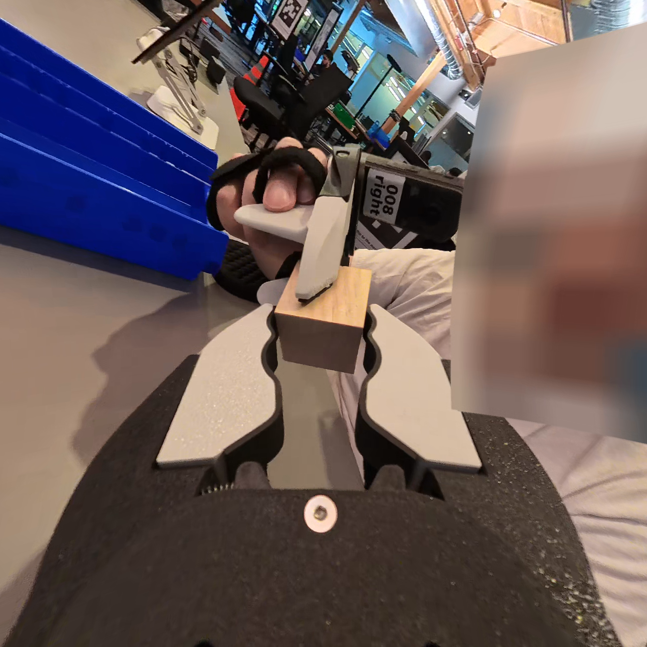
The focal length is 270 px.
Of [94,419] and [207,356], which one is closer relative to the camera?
[207,356]

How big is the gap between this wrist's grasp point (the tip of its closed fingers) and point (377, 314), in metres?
0.037

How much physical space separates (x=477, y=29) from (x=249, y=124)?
18.314 ft

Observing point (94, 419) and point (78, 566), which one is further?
point (94, 419)

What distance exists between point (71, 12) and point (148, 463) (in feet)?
3.869

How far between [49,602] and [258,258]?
23.3cm

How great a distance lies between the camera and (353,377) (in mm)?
462

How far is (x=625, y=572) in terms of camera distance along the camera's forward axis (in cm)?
23.8

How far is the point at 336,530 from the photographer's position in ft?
0.156

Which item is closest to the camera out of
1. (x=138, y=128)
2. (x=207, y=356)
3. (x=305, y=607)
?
(x=305, y=607)

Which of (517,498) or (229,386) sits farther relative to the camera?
(229,386)

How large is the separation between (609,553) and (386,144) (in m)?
5.411

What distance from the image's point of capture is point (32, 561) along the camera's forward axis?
0.167 metres

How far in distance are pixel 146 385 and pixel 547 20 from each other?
6.073 meters

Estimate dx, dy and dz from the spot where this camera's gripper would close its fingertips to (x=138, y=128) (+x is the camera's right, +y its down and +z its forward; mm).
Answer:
(-260, -267, 239)

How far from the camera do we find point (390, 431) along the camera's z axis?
0.225ft

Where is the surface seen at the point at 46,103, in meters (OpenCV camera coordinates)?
(-0.343, -0.273, 0.337)

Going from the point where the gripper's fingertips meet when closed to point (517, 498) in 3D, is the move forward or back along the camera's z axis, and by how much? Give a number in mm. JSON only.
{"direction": "back", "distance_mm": 88}

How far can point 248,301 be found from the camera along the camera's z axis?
1.441ft

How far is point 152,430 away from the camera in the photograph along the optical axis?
67mm

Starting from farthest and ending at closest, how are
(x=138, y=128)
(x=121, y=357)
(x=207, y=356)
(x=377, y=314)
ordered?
1. (x=138, y=128)
2. (x=121, y=357)
3. (x=377, y=314)
4. (x=207, y=356)

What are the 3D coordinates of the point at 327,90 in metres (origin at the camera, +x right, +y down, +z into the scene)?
(0.030, -1.776, 2.069)

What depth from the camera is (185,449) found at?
2.49 inches

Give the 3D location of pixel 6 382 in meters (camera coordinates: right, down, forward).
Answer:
(-0.240, 0.045, 0.206)

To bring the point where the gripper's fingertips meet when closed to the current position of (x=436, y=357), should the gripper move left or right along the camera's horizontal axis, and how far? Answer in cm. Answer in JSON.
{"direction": "right", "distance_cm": 4.0}

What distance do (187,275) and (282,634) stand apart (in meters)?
0.394

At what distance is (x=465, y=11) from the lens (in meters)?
4.789
